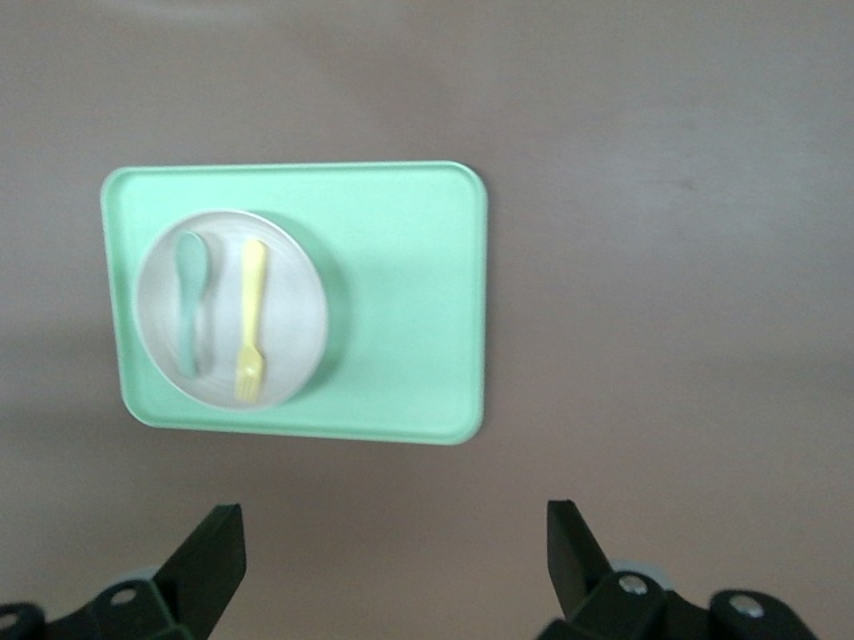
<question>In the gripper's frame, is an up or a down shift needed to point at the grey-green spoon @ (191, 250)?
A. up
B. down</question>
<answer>A</answer>
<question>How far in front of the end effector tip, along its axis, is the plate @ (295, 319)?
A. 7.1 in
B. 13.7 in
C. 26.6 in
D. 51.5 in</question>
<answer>B</answer>
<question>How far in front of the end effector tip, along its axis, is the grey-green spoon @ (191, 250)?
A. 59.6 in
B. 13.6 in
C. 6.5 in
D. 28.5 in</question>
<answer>B</answer>
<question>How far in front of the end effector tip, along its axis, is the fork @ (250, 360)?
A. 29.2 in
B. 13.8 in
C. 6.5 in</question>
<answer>B</answer>
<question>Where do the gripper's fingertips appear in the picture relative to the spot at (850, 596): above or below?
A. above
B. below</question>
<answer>A</answer>
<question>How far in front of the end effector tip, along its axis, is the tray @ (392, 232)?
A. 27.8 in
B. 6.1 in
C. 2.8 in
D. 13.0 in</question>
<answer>D</answer>
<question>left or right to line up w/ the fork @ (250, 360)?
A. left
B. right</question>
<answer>A</answer>
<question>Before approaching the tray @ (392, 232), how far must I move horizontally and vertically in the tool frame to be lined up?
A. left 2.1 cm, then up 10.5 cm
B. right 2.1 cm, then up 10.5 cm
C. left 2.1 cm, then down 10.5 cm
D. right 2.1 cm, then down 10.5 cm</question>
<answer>A</answer>
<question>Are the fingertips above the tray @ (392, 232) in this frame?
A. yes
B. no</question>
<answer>B</answer>
